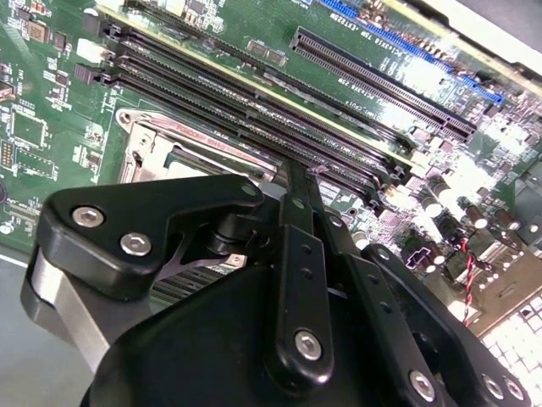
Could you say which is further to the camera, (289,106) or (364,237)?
(364,237)

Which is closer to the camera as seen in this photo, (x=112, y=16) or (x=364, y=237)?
(x=112, y=16)

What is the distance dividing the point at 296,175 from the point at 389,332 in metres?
0.089

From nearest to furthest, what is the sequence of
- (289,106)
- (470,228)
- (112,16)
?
(112,16), (289,106), (470,228)

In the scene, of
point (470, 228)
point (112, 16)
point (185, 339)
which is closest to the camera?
point (185, 339)

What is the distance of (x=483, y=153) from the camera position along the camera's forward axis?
162 millimetres

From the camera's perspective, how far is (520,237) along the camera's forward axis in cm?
17.3

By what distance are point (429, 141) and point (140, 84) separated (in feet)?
0.449

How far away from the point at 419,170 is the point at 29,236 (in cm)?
22.7

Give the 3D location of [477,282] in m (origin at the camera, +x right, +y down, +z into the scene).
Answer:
(0.114, 0.045, 0.183)

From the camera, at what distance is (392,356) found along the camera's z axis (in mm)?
68

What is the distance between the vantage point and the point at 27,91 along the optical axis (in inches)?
6.29

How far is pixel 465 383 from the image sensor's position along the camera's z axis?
8.0 centimetres

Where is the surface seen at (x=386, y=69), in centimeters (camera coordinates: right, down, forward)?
(5.1, -5.7, 14.5)

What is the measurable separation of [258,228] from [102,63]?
10.2 centimetres

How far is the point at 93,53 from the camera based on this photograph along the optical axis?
0.132 m

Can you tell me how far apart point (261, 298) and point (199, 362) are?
0.90 inches

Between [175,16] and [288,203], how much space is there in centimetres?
9.3

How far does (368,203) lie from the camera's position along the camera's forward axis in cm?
16.4

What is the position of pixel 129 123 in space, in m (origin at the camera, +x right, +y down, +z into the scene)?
(-0.068, -0.038, 0.163)

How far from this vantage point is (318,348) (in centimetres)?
6.4

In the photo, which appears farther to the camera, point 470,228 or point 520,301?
point 470,228

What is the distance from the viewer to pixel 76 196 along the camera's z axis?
74mm
